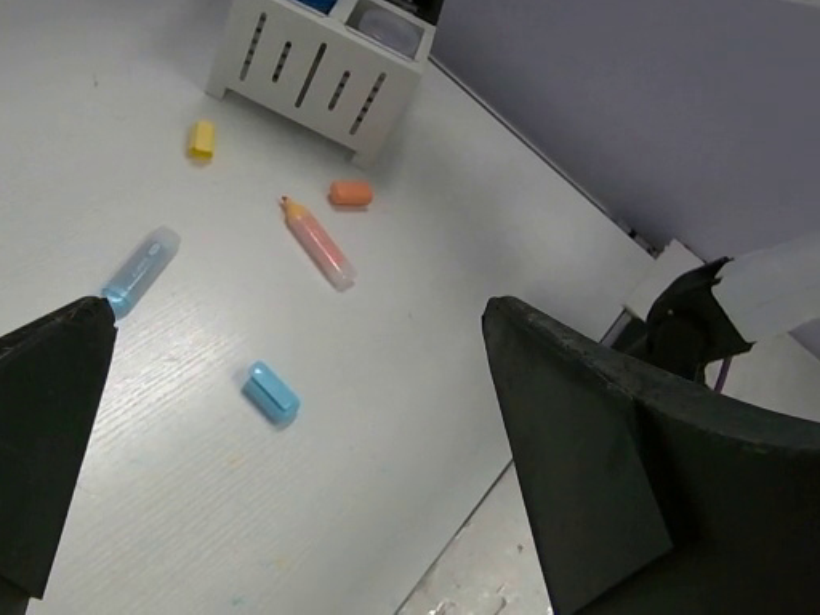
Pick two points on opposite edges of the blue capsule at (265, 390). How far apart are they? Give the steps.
Actual size ~ 4.6 cm
Edges: (249, 374), (294, 419)
Size in the image = sqrt((294 - 249)**2 + (419 - 374)**2) = 64 px
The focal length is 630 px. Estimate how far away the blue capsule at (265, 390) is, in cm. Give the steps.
Distance = focal length * actual size / size in the image = 630 * 4.6 / 64 = 45.3 cm
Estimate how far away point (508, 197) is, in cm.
73.8
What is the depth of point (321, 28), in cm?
57.0
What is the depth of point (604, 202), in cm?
84.6
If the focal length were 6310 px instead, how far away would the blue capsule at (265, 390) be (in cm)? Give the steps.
Distance = focal length * actual size / size in the image = 6310 * 4.6 / 64 = 453.5 cm
